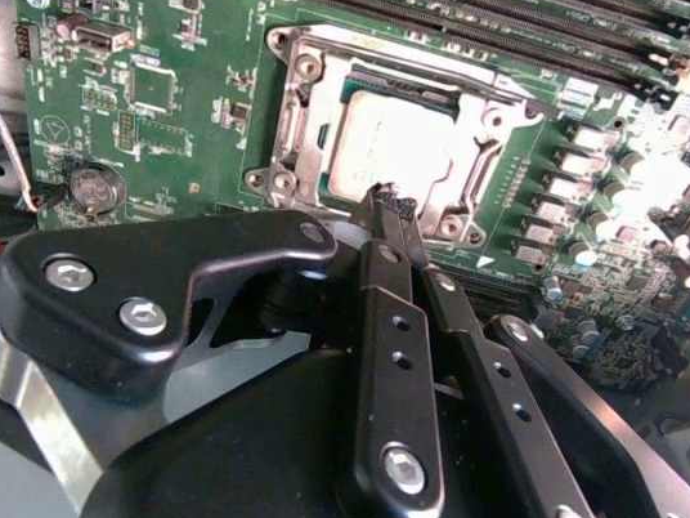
- does pixel (591, 232) sit further than 270 millimetres away from the lens
- No.
- does pixel (536, 498) sit further than 40 millimetres away from the lens
- Yes.
- does pixel (265, 397) sit further than 90 millimetres away from the lens
- No.
- does pixel (563, 352) sit further than 130 millimetres away from the lens
- Yes.
- does pixel (408, 266) sit further than 90 millimetres away from the lens
- Yes.
- does pixel (413, 432) sit further than 160 millimetres away from the lens
- No.
- Camera-to-pixel (367, 365) range?
- 78 millimetres.
